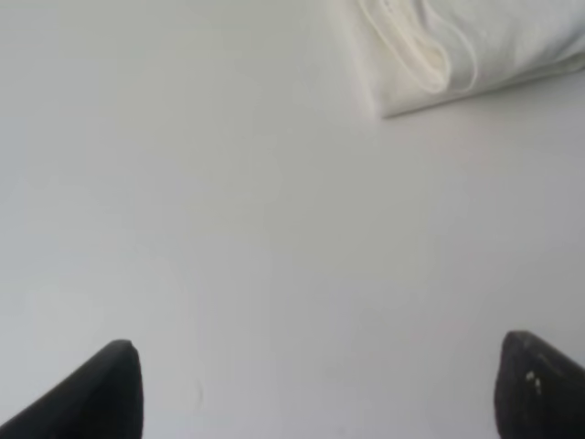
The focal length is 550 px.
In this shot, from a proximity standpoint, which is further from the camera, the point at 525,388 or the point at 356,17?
the point at 356,17

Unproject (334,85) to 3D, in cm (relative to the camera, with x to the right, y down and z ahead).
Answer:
(2.9, -11.0, 44.5)

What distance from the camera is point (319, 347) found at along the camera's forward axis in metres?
0.395

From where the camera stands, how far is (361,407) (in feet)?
1.255

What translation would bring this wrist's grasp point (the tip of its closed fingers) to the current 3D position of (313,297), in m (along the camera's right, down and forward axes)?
(0.008, 0.025, 0.281)

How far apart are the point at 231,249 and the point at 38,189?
0.164 metres

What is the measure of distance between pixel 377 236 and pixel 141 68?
0.240 metres

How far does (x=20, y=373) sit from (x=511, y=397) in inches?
15.35

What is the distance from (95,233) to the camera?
1.415 feet

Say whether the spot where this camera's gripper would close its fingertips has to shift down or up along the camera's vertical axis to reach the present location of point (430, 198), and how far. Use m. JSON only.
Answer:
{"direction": "up", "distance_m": 0.049}

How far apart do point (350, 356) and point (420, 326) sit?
0.177 ft

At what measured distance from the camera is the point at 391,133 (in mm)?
431

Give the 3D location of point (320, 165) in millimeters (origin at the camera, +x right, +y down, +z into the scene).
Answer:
(18, -44, 430)

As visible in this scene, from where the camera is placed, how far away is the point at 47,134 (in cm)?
45.6

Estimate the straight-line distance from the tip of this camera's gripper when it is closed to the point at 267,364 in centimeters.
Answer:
28.2

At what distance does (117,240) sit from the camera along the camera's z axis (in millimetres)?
429

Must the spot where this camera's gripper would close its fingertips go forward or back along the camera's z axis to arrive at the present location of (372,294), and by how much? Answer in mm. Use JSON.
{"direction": "forward", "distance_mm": 278}

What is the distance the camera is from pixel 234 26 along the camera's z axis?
1.529ft

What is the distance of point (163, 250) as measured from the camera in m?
0.423

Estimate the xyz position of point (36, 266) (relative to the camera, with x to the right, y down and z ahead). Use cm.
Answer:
(-20.0, 3.4, 42.9)

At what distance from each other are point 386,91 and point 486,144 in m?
0.086

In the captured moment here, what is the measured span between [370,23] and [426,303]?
224 millimetres

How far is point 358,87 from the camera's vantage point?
443 millimetres

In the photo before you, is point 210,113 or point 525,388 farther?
point 210,113
